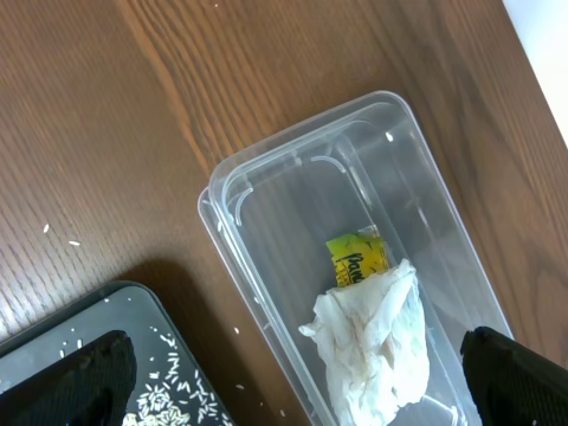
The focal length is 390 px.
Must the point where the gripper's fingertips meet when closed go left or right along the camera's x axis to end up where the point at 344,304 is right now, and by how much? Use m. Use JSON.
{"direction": "right", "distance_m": 0.045}

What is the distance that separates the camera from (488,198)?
1.237 ft

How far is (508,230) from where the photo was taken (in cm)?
38.2

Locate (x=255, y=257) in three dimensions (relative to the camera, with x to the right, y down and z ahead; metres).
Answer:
(-0.023, 0.036, 0.317)

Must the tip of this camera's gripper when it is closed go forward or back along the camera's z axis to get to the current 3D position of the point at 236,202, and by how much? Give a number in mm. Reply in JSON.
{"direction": "forward", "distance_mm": 217}

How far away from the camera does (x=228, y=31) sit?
0.320 metres

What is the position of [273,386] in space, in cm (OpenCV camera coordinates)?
(-0.8, 14.3, 31.6)

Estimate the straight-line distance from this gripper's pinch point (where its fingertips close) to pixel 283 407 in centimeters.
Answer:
25.6

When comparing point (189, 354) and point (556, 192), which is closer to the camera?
point (189, 354)

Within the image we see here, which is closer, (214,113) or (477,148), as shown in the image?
(214,113)

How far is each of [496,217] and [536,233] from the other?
0.054m

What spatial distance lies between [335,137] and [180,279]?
0.174 metres

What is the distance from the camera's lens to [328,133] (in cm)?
32.6

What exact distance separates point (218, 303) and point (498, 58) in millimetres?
367

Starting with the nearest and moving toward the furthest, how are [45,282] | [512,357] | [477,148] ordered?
1. [512,357]
2. [45,282]
3. [477,148]

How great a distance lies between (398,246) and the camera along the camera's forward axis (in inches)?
13.68

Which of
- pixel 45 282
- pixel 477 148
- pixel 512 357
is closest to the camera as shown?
pixel 512 357

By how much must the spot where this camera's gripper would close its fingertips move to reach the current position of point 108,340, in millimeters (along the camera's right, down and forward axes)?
(-42, -5, -7)

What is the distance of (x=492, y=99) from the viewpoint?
383 millimetres

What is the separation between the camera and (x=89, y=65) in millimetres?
293

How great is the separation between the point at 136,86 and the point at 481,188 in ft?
1.075

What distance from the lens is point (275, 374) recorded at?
31.7cm

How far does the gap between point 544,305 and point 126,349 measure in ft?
1.416

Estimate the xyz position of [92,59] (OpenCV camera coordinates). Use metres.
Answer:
(-0.145, -0.116, 0.294)

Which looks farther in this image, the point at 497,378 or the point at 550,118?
the point at 550,118

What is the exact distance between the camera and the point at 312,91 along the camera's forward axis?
336 millimetres

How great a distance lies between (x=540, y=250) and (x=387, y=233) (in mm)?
181
